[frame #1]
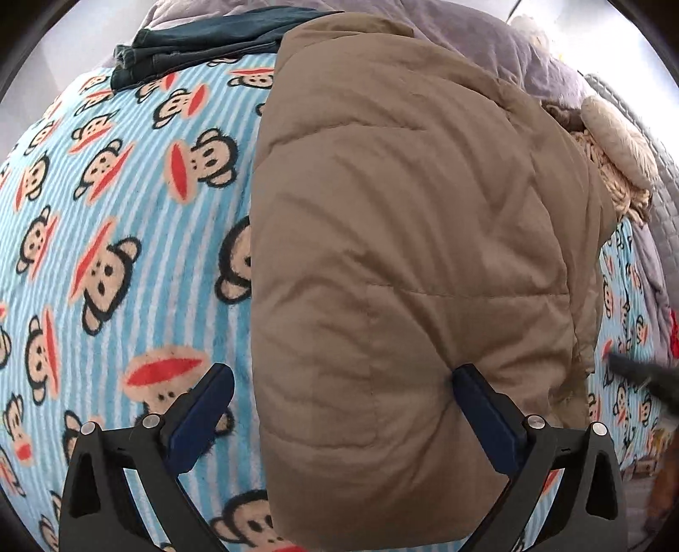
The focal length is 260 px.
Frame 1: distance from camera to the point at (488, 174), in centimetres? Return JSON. {"answer_cm": 10.0}
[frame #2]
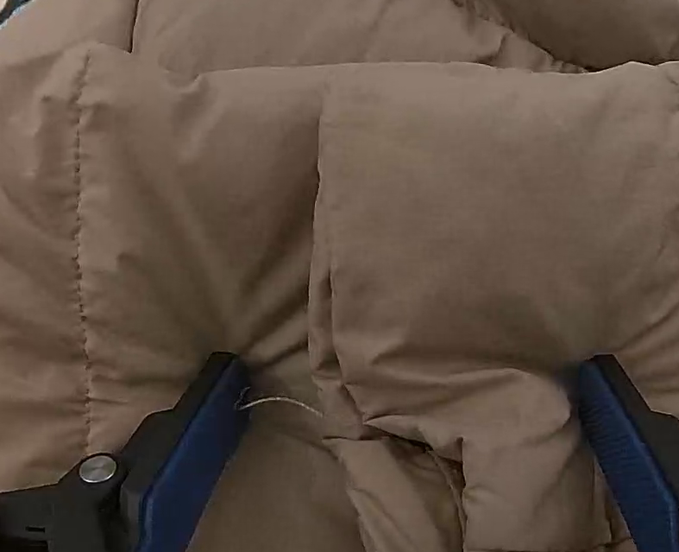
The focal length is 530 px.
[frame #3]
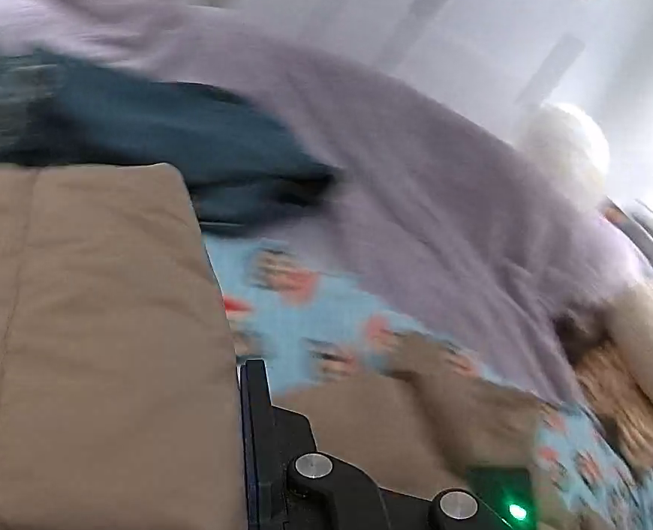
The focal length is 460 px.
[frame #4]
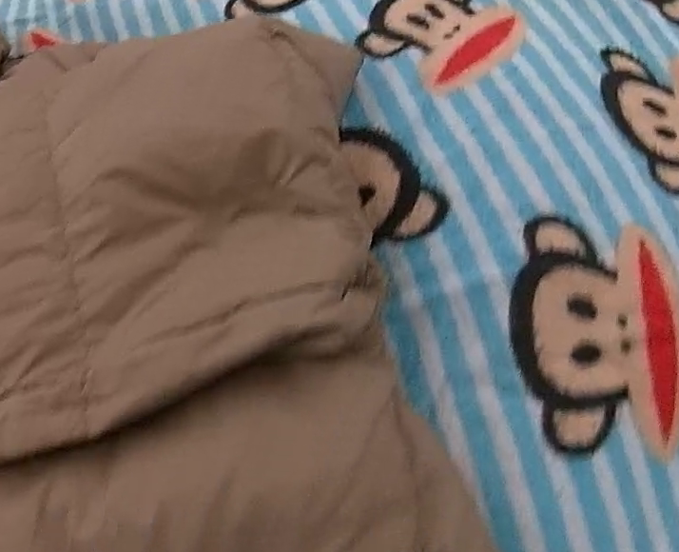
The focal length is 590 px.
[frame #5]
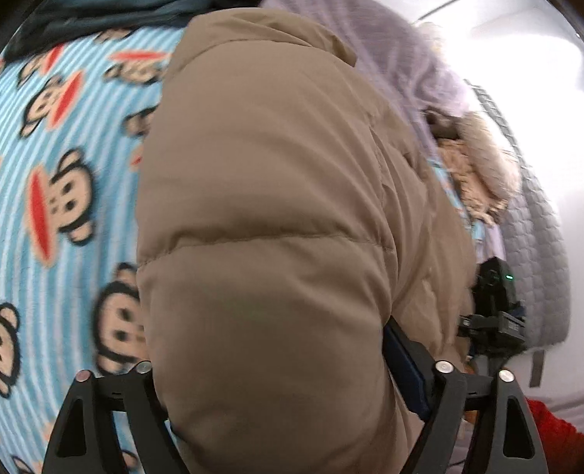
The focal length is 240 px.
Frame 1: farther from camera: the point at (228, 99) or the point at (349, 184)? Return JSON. {"answer": "point at (228, 99)"}
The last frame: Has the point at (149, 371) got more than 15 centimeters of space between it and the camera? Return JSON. {"answer": false}
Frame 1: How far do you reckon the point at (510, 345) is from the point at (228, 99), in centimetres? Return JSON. {"answer_cm": 33.3}
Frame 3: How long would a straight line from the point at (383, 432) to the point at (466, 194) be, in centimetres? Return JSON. {"answer_cm": 74.4}
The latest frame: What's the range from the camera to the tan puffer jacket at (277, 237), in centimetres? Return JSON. {"answer_cm": 6.2}
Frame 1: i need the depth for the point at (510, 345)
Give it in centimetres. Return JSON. {"answer_cm": 10.2}
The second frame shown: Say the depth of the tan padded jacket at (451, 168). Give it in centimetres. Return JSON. {"answer_cm": 9.3}
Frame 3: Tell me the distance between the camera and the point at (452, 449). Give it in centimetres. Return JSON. {"answer_cm": 39.4}
